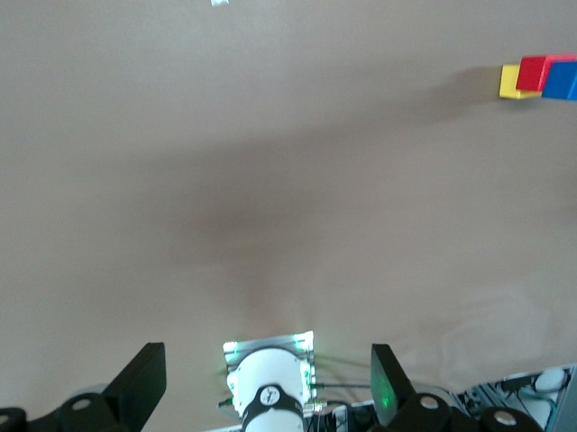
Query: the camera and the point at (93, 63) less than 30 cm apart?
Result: Nope
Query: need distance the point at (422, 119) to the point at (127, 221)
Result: 54.3 cm
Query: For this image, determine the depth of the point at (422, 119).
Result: 60.7 cm
